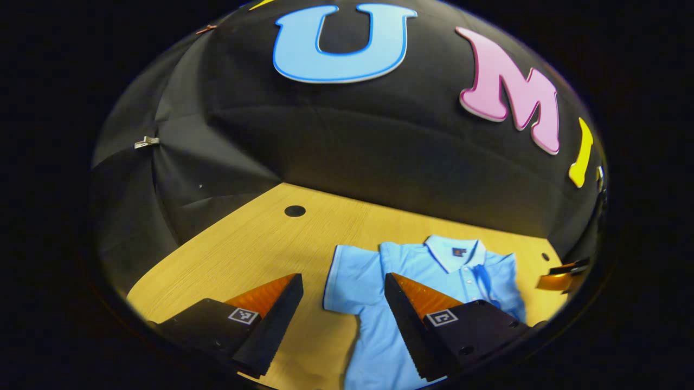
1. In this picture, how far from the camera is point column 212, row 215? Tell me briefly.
Point column 212, row 215 is at a depth of 43.2 centimeters.
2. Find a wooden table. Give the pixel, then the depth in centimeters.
column 244, row 249, 26.6 centimeters
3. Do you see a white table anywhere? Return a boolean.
false
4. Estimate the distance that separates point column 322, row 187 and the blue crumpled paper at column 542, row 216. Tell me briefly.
I can't tell, because I don't see any blue crumpled paper.
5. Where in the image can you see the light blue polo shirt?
column 412, row 271
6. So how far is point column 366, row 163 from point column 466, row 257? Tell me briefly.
Going straight from point column 366, row 163 to point column 466, row 257 covers 33.8 centimeters.
